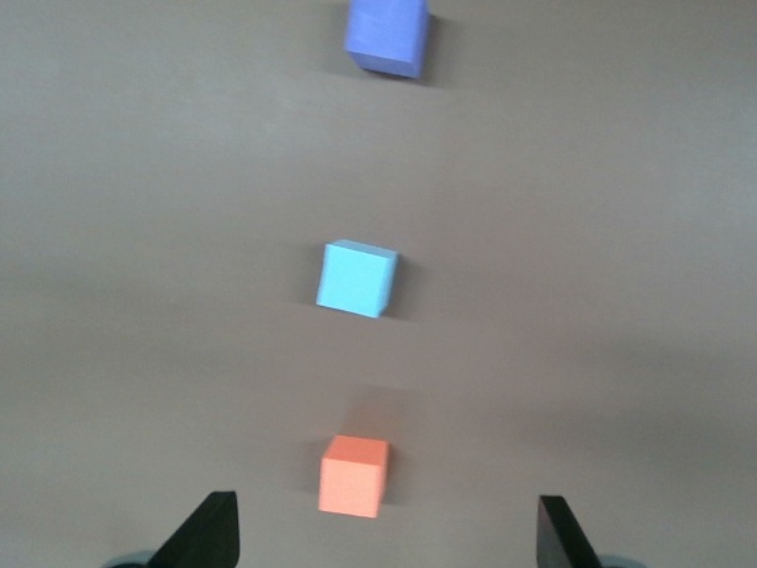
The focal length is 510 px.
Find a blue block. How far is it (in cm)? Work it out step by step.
Pixel: (387, 29)
Edges: (347, 30), (425, 40)
Apparent size = √((425 - 347)² + (40 - 30)²) = 79 px
Real size ≈ 7.0 cm
Depth = focal length · real size / apparent size = 510 · 7.0 / 79 = 45.2 cm
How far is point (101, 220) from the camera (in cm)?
55.2
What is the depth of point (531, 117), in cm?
50.1
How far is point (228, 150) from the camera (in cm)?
52.7
